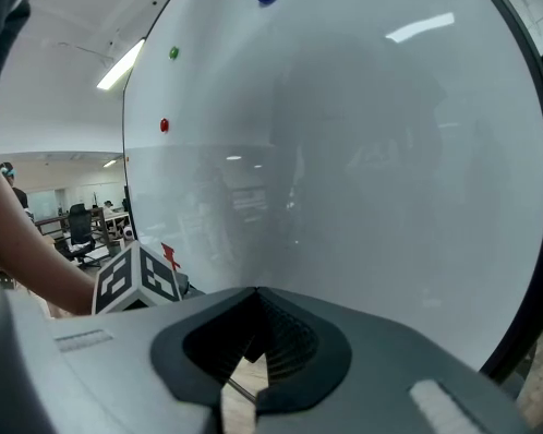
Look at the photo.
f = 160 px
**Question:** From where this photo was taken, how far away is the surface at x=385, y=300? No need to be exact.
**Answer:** 13 centimeters

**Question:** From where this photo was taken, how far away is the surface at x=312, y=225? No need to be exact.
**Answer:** 16 centimeters

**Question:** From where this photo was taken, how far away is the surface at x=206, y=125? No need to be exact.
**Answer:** 21 centimeters

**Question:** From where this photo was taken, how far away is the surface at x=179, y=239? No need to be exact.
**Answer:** 35 centimeters

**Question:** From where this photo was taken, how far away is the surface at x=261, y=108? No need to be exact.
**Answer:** 15 centimeters

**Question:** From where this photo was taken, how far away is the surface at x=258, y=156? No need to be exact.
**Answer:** 17 centimeters

